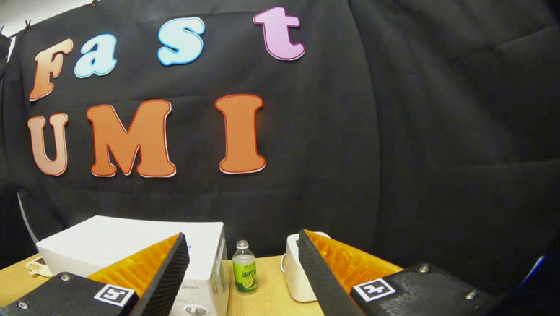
Q: Check which of point (233,147) and point (102,254) is farther from the camera. Tell me briefly.
A: Point (233,147) is further away.
Q: Looking at this photo, what's the depth of point (162,134)? (in centimeters) Tell me briefly.
A: Its depth is about 70.6 centimeters.
Q: what is distance of point (154,114) to the camera
(in centimeters) Tell me briefly.
A: Somewhere near 69.4 centimeters.
Q: How far does point (289,192) lie from the point of view of this shot? (in centimeters) Tell me briefly.
A: 81.5 centimeters or so.
Q: If you stretched a string from point (220,215) straight to point (237,246), how long would it be? (in centimeters) Tell me briefly.
A: Roughly 26.6 centimeters.
